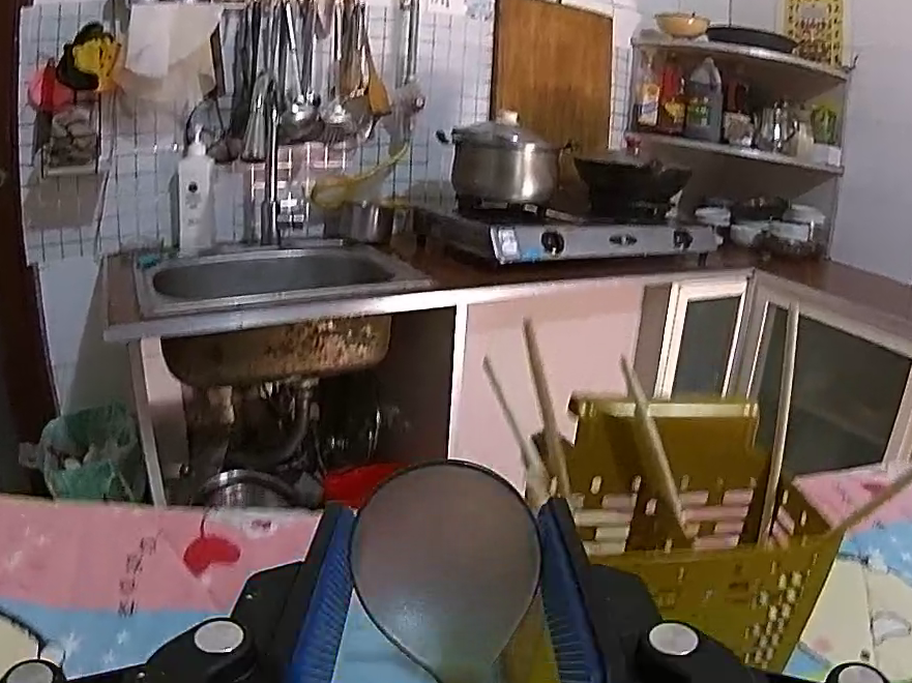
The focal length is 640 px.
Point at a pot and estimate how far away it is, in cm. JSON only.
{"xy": [503, 162], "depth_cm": 133.2}
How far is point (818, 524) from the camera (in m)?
0.28
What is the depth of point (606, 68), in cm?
181.6
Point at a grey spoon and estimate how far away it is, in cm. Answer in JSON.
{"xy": [445, 545], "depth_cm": 11.0}
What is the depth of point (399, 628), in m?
0.11
